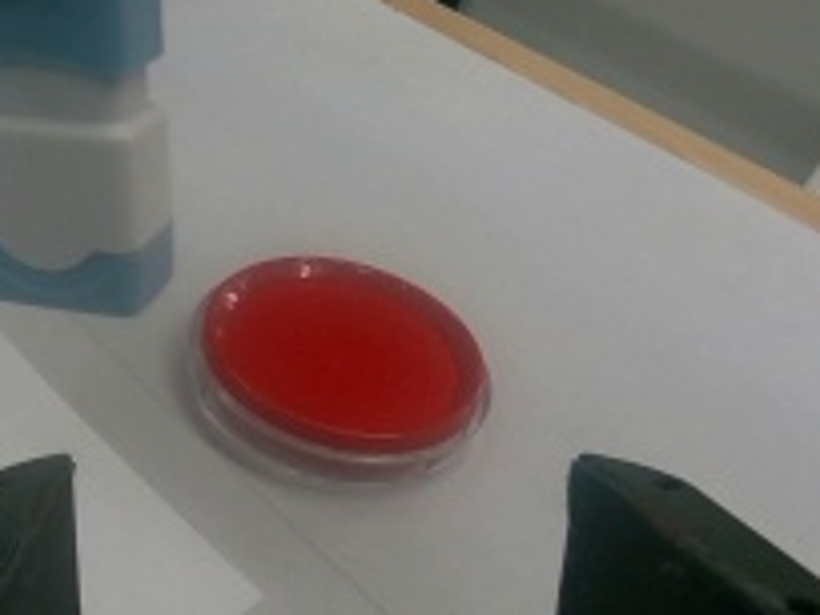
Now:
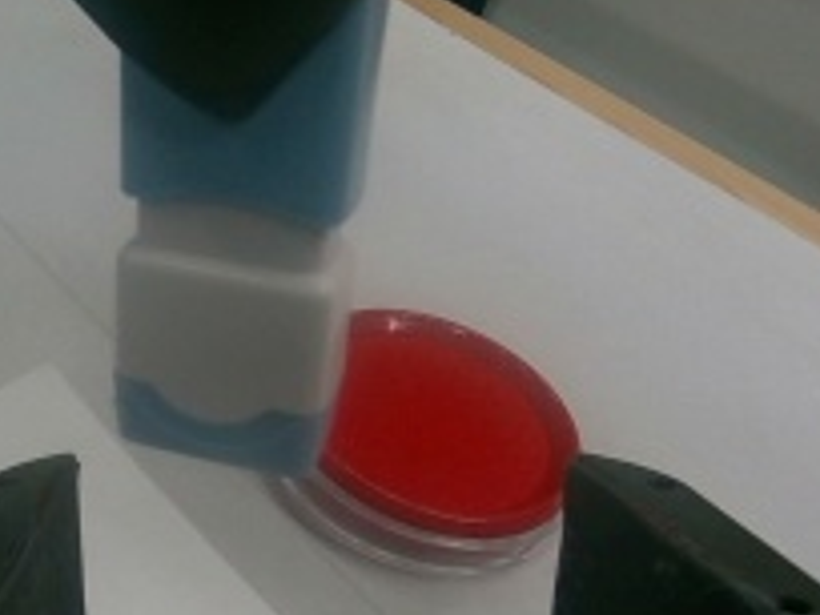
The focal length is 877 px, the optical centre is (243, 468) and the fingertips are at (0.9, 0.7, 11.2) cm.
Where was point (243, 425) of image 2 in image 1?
[74, 269]
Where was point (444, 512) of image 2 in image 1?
[355, 431]
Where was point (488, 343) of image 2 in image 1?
[404, 285]
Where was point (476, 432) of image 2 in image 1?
[388, 361]
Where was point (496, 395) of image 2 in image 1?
[410, 330]
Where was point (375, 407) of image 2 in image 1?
[290, 345]
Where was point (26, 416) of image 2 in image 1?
out of view
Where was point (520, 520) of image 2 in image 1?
[429, 434]
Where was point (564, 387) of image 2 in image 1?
[481, 323]
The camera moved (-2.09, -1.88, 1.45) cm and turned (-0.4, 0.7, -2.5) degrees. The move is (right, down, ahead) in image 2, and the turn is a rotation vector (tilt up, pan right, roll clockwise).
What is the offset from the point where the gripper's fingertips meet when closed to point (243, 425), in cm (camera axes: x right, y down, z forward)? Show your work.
Match in image 1: (74, 269)
Lens distortion: small
Corrected for the turn = (74, 269) rotated by (0.4, -0.7, 2.5) degrees = (72, 255)
Parallax in x = 72 - 243 = -171 px
Pixels from centre = 72 - 243 = -171 px
Depth = (focal length * move right - pixels from centre * move ahead) / parallax = (877 * (-2.09) - (-171) * 1.45) / (-171) = (-1832.93 - (-247.95)) / (-171) = -1584.98 / (-171) = 9.3 cm
Right of the camera = (x - centre x) * depth / focal length = (243 - 243) * 9.3 / 877 = 0.0 cm
Down from the camera = (y - centre y) * depth / focal length = (425 - 468) * 9.3 / 877 = -0.5 cm
Offset = (right, down, depth) - fingertips = (0.0, -0.5, 9.3) - (0.9, 0.7, 11.2) = (-0.9, -1.2, -1.9) cm
If I closed now, would that point be between the fingertips? maybe
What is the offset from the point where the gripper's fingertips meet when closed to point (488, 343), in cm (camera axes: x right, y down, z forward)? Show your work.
Match in image 1: (404, 285)
Lens distortion: small
Corrected for the turn = (404, 285) rotated by (0.4, -0.7, 2.5) degrees = (401, 286)
Parallax in x = 401 - 488 = -87 px
Pixels from centre = 401 - 243 = 158 px
Depth = (focal length * move right - pixels from centre * move ahead) / parallax = (877 * (-2.09) - 158 * 1.45) / (-87) = (-1832.93 - 229.1) / (-87) = -2062.03 / (-87) = 23.7 cm
Right of the camera = (x - centre x) * depth / focal length = (488 - 243) * 23.7 / 877 = 6.6 cm
Down from the camera = (y - centre y) * depth / focal length = (343 - 468) * 23.7 / 877 = -3.4 cm
Offset = (right, down, depth) - fingertips = (6.6, -3.4, 23.7) - (0.9, 0.7, 11.2) = (5.7, -4.1, 12.5) cm
If I closed now, would that point be between the fingertips? no
